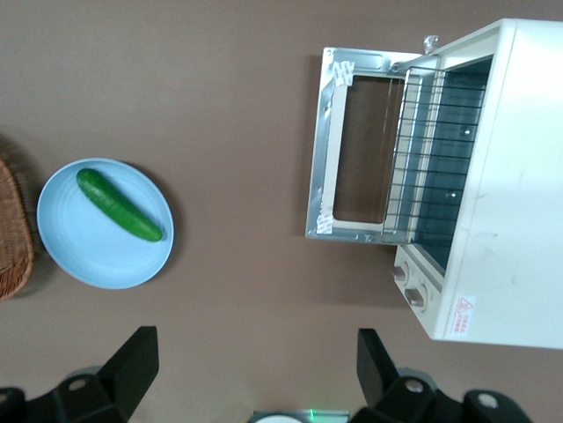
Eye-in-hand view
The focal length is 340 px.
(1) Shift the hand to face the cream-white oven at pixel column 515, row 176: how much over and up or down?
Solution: right 250 mm, up 64 mm
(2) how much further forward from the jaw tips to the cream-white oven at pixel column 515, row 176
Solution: about 209 mm
